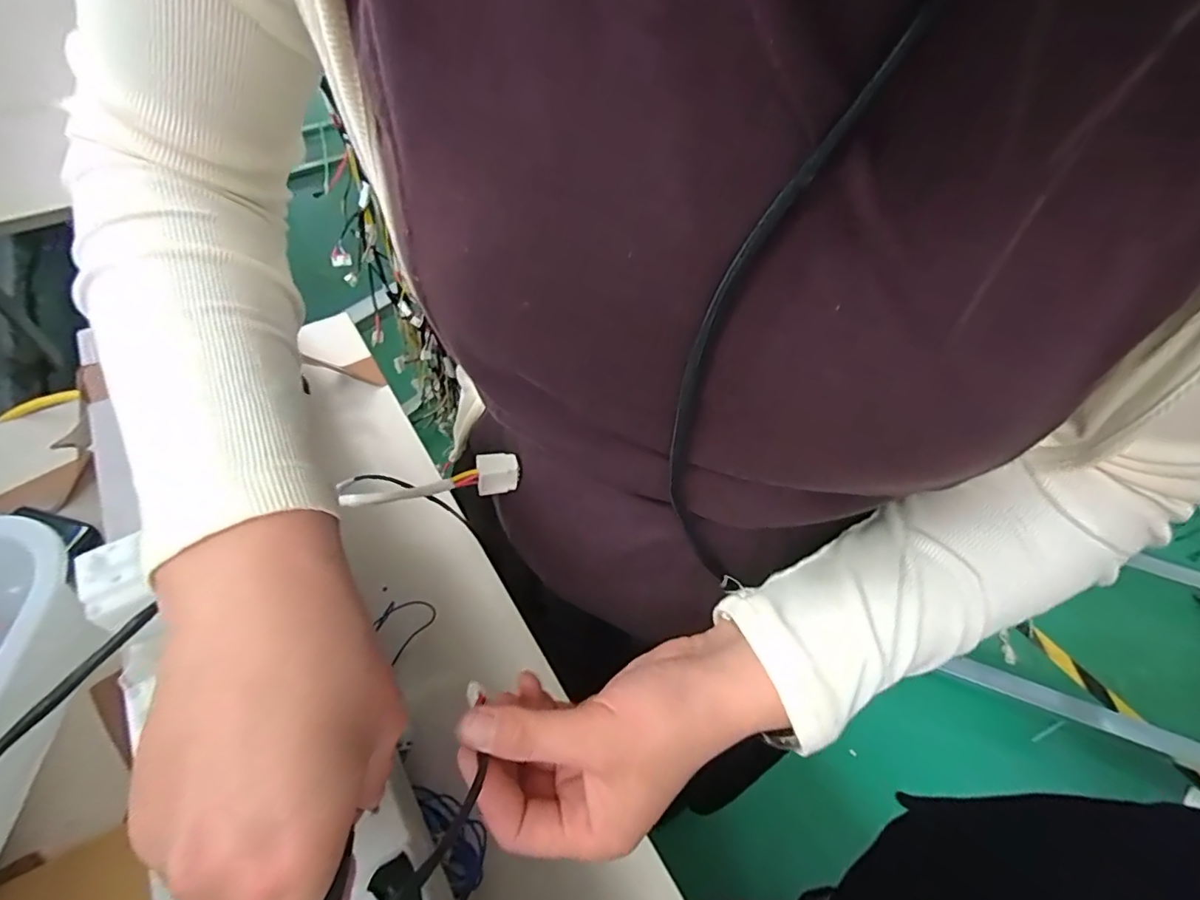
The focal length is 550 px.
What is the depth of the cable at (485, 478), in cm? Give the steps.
Edges: (337, 488), (519, 472)
Physical size ≈ 11.3 cm
Size in pixels = √((519 - 337)² + (488 - 472)²) = 183 px
Distance from the camera = focal length × physical size / size in pixels = 550 × 11.3 / 183 = 34.0 cm
